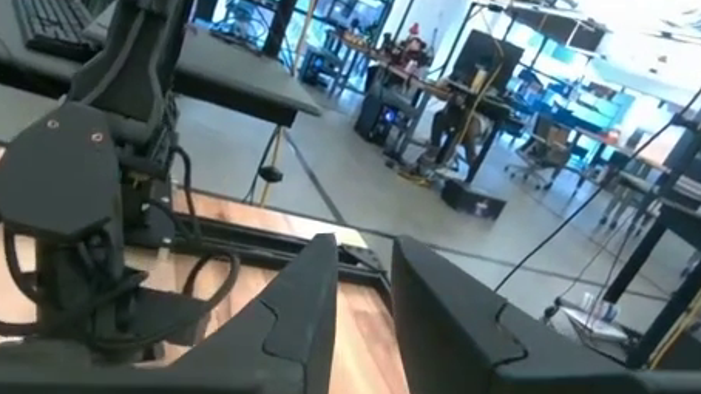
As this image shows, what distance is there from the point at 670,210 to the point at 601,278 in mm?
1527

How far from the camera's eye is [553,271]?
385.0cm

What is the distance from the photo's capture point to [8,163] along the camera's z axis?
0.25 meters

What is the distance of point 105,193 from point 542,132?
563.0 cm

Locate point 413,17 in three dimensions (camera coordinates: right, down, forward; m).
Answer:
(0.681, -1.974, 5.574)

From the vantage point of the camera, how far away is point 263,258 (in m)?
0.66

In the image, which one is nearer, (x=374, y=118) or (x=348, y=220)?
(x=348, y=220)

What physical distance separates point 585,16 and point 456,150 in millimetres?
2130

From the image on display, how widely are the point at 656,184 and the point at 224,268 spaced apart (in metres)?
2.59

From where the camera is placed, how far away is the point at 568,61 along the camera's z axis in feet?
17.83

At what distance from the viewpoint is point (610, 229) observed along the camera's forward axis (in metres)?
5.03

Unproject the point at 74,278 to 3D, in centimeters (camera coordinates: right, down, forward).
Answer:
(-16.9, 5.0, 29.5)

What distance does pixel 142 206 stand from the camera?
0.58 metres

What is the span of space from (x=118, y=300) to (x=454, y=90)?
461.3cm

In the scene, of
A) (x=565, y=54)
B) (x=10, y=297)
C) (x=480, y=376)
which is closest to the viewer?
(x=480, y=376)

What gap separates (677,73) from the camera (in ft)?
17.00

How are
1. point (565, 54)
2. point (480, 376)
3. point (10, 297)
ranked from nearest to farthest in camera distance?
point (480, 376) < point (10, 297) < point (565, 54)

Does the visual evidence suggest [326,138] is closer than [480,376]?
No

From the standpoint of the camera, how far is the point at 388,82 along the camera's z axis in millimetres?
5304

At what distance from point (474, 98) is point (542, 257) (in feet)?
4.92

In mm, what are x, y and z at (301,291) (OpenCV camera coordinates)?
(-8, 14, 76)

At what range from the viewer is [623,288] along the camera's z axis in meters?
2.92
